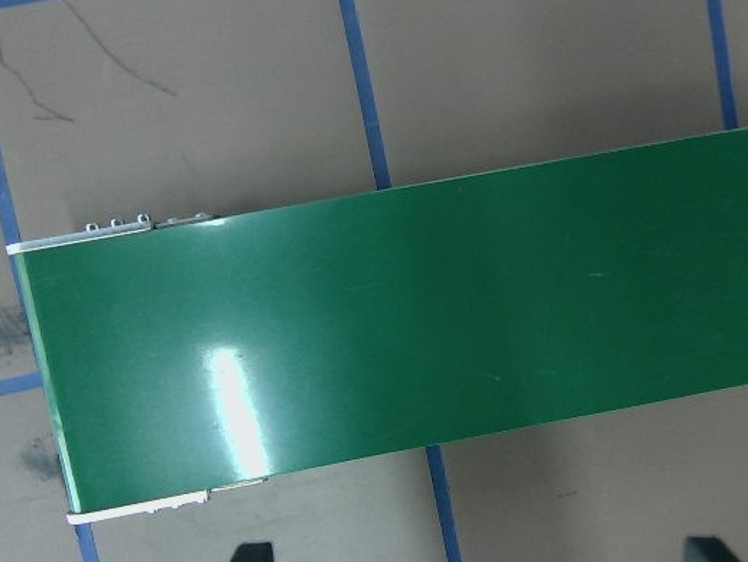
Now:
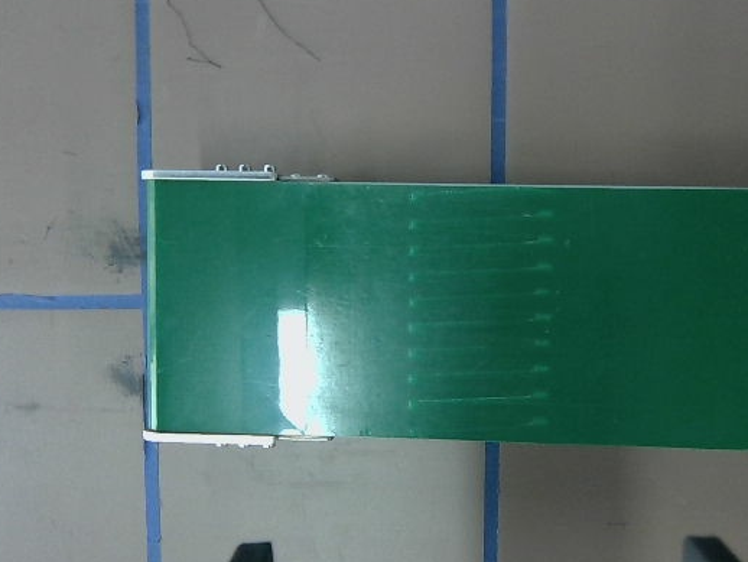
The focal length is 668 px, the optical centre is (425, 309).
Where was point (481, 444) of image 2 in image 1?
[420, 450]
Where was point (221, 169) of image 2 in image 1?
[92, 228]
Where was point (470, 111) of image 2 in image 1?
[340, 121]
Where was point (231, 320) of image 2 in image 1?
[135, 381]
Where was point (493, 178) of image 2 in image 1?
[377, 183]
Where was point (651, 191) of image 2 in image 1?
[530, 169]
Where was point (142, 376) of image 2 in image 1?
[56, 456]
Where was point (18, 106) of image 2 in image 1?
out of view
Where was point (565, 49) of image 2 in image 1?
[422, 43]
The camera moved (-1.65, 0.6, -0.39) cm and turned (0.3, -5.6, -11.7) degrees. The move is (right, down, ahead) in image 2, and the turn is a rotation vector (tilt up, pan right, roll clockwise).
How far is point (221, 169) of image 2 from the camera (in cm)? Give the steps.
Match in image 1: (92, 228)
Lens distortion: small
With the camera's turn undone = (92, 228) rotated by (-0.3, 5.6, 11.7) degrees = (191, 178)
Parallax in x = 191 − 221 = -30 px
Pixels from centre = 191 − 425 = -234 px
Depth = (focal length × move right − pixels from centre × move ahead) / parallax = (668 × (-1.65) − (-234) × (-0.39)) / (-30) = (-1102.2 − 91.26) / (-30) = -1193.46 / (-30) = 39.8 cm
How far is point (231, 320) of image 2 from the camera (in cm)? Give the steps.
Match in image 1: (135, 381)
Lens distortion: small
With the camera's turn undone = (135, 381) rotated by (-0.3, 5.6, 11.7) degrees = (201, 330)
Parallax in x = 201 − 231 = -30 px
Pixels from centre = 201 − 425 = -224 px
Depth = (focal length × move right − pixels from centre × move ahead) / parallax = (668 × (-1.65) − (-224) × (-0.39)) / (-30) = (-1102.2 − 87.36) / (-30) = -1189.56 / (-30) = 39.7 cm
